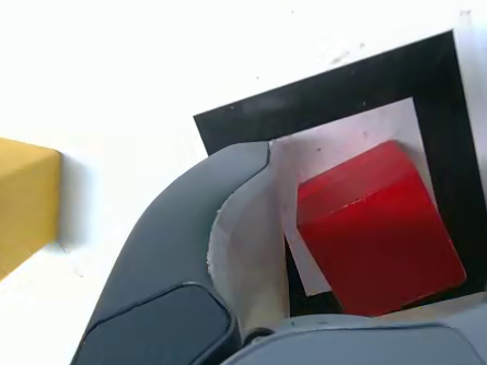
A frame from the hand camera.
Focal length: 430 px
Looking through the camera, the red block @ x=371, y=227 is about 5 inches away.
